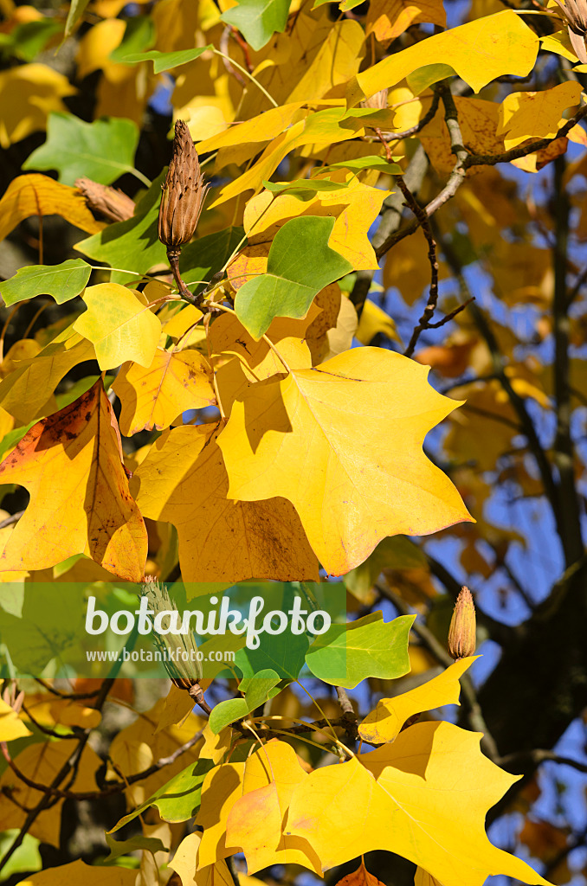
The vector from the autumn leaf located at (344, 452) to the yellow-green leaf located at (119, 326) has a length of 123 mm.
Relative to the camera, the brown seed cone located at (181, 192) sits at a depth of 497 mm.
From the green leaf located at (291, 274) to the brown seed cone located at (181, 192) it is 70 mm.
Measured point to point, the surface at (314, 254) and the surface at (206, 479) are 133 mm apart.
